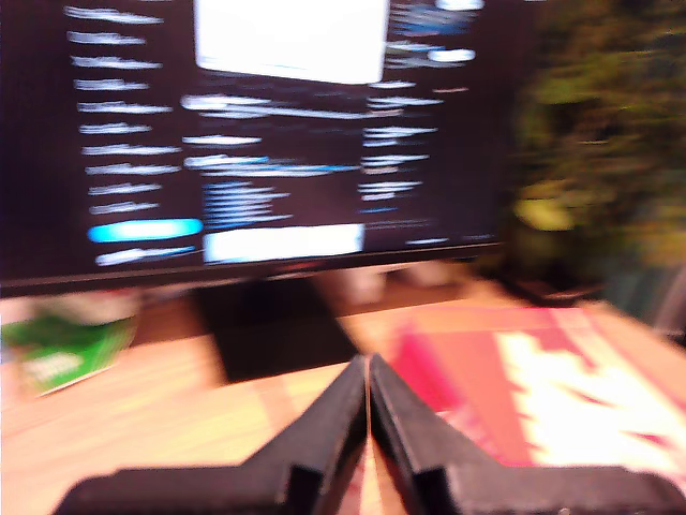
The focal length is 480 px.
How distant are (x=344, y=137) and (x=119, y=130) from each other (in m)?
0.200

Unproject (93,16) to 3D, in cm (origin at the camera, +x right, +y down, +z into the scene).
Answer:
(-18.8, -18.1, 35.0)

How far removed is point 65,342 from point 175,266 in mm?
162

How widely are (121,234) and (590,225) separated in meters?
0.596

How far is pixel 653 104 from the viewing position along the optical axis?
65.2 centimetres

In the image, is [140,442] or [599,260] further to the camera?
[599,260]

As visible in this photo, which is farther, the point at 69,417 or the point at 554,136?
the point at 554,136

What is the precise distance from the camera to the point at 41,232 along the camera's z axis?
0.396m

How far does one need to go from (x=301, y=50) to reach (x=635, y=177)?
509 mm

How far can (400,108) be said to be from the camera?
1.613 ft

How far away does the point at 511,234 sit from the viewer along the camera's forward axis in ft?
2.321

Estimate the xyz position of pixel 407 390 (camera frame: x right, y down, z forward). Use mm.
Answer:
(12, 27, 108)

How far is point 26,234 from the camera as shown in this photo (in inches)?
15.39

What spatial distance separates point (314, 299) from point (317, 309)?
23 millimetres

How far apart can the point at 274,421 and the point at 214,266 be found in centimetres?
16.4

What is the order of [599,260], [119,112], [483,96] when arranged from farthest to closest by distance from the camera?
[599,260] → [483,96] → [119,112]

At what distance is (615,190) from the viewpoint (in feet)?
2.198

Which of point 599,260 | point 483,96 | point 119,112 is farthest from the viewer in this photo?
point 599,260

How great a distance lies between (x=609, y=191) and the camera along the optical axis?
2.173 ft

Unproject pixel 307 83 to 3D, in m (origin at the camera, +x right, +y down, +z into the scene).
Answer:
(-0.043, -0.167, 0.440)

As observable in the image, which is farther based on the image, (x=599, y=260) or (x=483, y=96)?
(x=599, y=260)

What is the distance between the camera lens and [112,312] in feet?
1.694

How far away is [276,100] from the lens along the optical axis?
0.434 metres
